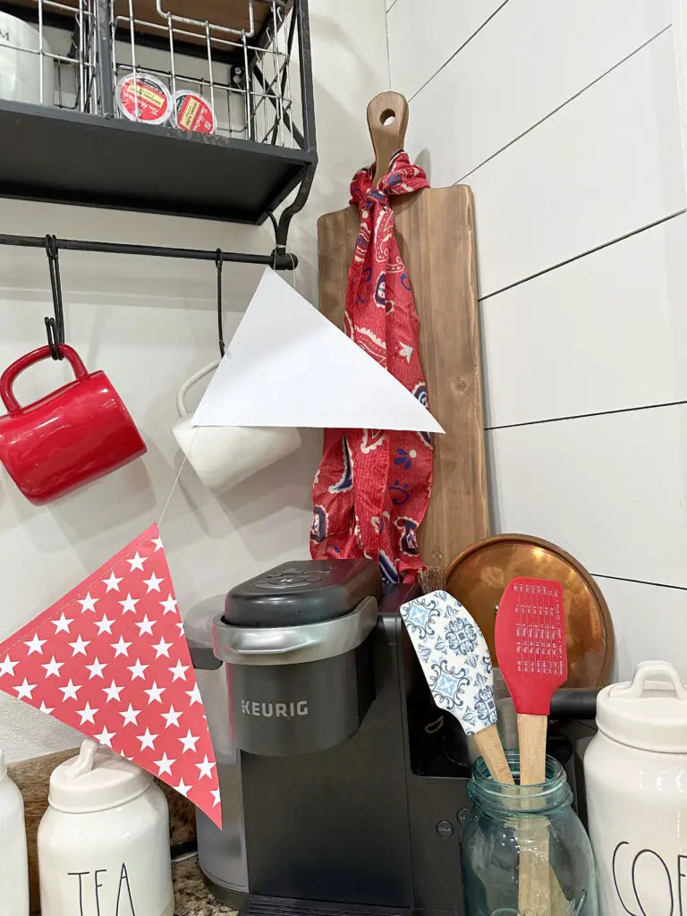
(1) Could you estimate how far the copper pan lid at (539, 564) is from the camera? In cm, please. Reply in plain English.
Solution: I'd estimate 86.9 cm.
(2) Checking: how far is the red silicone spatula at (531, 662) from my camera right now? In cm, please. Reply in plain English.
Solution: Maybe 73.6 cm.
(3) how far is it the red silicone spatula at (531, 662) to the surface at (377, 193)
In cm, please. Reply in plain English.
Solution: Just about 51.6 cm.
